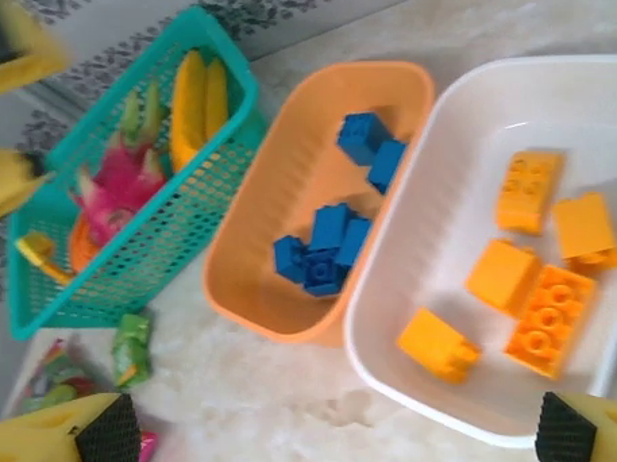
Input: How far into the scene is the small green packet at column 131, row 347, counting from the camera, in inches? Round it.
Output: 22
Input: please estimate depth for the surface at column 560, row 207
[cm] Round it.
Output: 33
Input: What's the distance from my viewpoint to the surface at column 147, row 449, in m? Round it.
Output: 0.48
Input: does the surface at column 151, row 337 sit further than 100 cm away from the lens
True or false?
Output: false
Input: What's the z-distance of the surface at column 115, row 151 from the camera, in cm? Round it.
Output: 60
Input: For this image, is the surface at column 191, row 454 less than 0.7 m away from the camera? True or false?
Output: true
